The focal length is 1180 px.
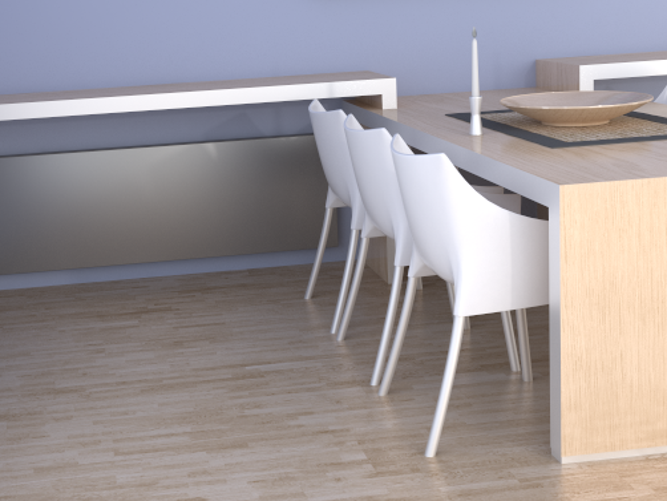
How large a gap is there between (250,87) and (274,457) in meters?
1.89

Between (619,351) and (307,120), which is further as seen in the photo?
(307,120)

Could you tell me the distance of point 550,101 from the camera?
421cm

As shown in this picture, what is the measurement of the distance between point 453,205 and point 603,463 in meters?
0.75

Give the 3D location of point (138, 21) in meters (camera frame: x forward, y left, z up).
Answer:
(4.88, 0.82, 0.96)

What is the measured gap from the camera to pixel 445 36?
5.19 meters

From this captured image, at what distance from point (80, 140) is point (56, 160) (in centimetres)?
15

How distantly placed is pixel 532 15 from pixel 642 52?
545mm

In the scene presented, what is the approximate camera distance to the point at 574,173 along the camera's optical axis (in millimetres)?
3072

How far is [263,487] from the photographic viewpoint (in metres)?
2.98

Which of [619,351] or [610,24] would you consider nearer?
[619,351]

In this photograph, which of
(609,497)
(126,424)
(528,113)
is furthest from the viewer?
(528,113)

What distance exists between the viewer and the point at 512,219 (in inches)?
121

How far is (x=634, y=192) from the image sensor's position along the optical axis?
2964mm

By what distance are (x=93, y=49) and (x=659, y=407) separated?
283cm

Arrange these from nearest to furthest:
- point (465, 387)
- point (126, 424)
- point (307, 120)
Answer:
point (126, 424) → point (465, 387) → point (307, 120)

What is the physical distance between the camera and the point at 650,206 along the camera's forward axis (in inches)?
117

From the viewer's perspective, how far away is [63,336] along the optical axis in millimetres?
4288

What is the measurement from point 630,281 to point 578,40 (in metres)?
2.55

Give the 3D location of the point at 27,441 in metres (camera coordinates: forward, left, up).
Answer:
(3.30, 0.87, -0.54)

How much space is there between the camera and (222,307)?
4.61m

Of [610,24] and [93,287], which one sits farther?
[610,24]

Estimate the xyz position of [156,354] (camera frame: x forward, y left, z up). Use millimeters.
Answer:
(4055, 614, -358)
